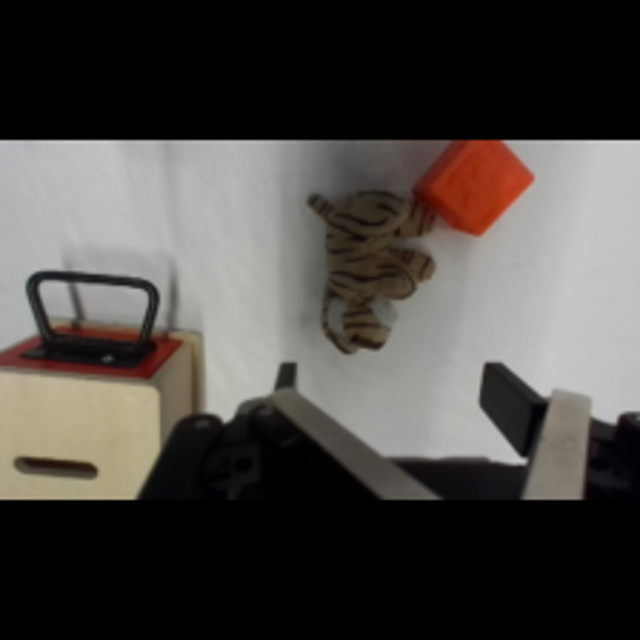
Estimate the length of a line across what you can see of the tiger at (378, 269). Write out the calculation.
True size ≈ 11.2 cm
Endpoints: (370, 192), (385, 337)
Size in the image = √((385 − 370)² + (337 − 192)²) = 146 px
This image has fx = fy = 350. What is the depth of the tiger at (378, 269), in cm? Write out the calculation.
Distance = focal length × true size / size in the image = 350 × 11.2 / 146 = 26.8 cm
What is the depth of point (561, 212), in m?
0.30
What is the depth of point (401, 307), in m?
0.33
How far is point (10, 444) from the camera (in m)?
0.26
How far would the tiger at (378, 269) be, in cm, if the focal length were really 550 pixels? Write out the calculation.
Distance = focal length × true size / size in the image = 550 × 11.2 / 146 = 42.2 cm
